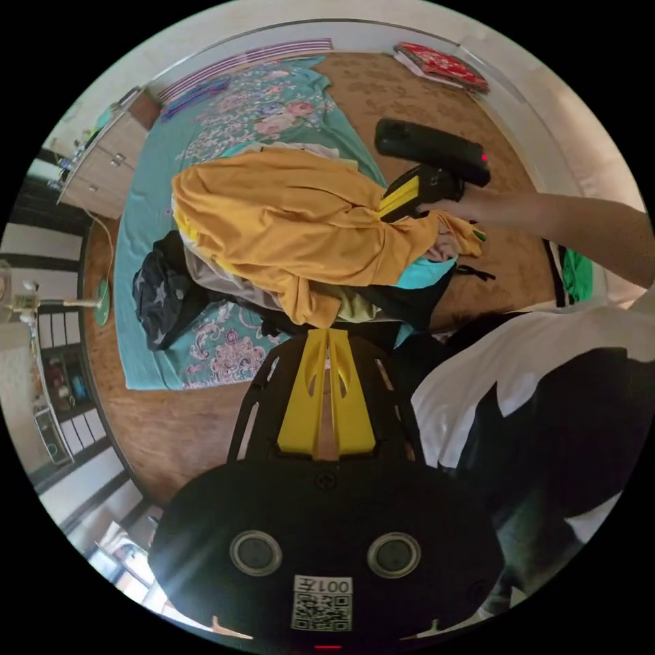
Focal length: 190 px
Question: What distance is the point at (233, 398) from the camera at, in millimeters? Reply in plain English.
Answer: From the lens, the point at (233, 398) is about 1281 millimeters away.

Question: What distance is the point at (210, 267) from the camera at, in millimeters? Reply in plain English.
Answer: From the lens, the point at (210, 267) is about 450 millimeters away.

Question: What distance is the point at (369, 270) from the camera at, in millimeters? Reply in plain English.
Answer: From the lens, the point at (369, 270) is about 389 millimeters away.

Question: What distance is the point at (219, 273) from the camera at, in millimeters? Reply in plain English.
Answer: From the lens, the point at (219, 273) is about 458 millimeters away.

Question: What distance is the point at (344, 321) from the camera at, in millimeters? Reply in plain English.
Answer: From the lens, the point at (344, 321) is about 500 millimeters away.

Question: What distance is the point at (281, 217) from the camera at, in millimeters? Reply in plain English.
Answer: From the lens, the point at (281, 217) is about 341 millimeters away.

